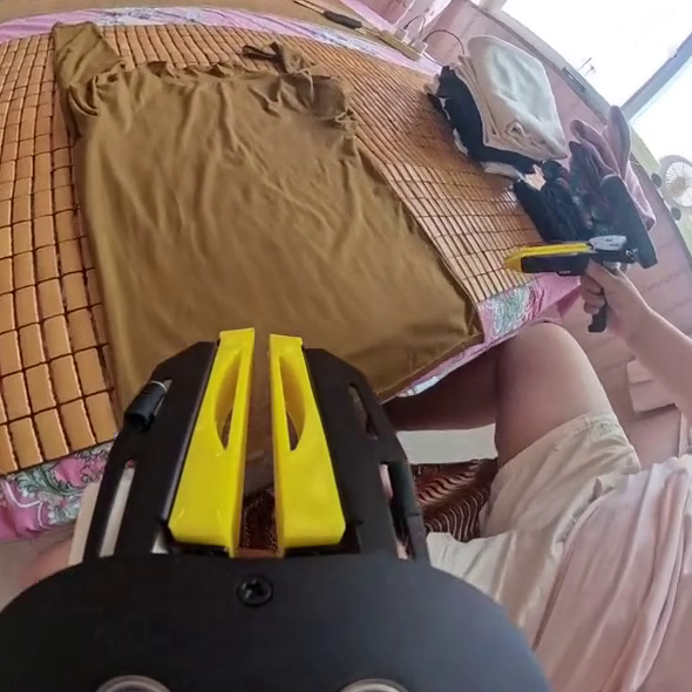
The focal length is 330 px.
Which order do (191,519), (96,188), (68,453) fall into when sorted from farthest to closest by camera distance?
(96,188), (68,453), (191,519)

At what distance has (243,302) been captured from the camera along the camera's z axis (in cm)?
31.6

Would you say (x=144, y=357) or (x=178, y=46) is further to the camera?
(x=178, y=46)

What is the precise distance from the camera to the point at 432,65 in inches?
45.64

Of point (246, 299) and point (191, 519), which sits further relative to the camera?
point (246, 299)

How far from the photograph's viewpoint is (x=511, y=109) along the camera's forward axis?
603mm

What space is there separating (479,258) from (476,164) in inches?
15.80

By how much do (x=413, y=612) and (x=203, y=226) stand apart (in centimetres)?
36.6

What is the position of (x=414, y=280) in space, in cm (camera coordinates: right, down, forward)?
(9.8, -8.9, 45.7)

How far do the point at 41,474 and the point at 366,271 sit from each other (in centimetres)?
41.2

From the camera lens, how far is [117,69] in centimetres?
33.5

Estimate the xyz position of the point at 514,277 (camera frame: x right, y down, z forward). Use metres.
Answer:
(0.346, -0.132, 0.628)

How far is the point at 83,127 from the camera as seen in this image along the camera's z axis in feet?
0.875

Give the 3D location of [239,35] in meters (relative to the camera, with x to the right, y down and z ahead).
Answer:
(-0.208, -0.756, 0.551)

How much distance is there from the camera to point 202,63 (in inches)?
17.48

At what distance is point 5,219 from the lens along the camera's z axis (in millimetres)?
201

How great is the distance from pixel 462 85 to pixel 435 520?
0.935m

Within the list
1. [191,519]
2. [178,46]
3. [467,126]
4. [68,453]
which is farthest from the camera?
[467,126]

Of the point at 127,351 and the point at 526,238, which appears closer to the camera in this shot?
the point at 127,351

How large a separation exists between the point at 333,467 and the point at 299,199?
15.79 inches

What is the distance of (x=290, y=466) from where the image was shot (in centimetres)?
7.4

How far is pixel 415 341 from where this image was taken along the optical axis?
16.68 inches

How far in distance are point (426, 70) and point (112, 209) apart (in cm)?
137.9
